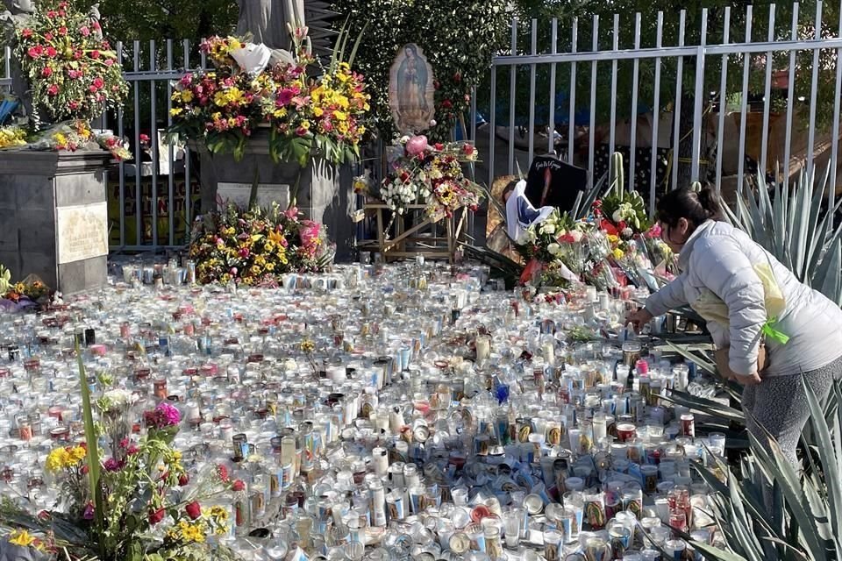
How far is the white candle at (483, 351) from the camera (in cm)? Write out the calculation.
Endpoints: (481, 335), (481, 364)
Real size ≈ 16.2 cm
Apparent size = 364 - 335 = 29 px
Focal length ≈ 930 px
Distance = focal length * real size / apparent size = 930 * 16.2 / 29 = 519.5 cm
